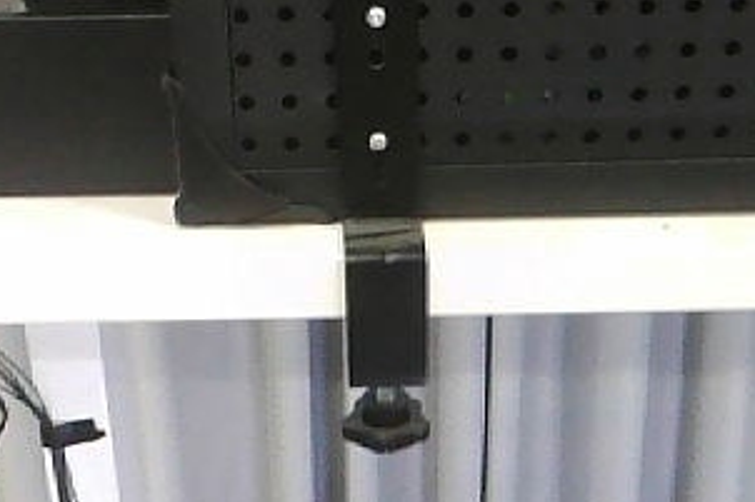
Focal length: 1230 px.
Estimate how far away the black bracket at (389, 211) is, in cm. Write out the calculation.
Physical size ≈ 2.7 cm
Edge pixels: (347, 213), (417, 211)
Size in the image = √((417 − 347)² + (213 − 211)²) = 70 px
Depth = focal length × physical size / size in the image = 1230 × 2.7 / 70 = 47.4 cm
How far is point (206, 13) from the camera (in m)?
0.438
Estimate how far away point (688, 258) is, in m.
0.456
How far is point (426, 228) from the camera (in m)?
0.472
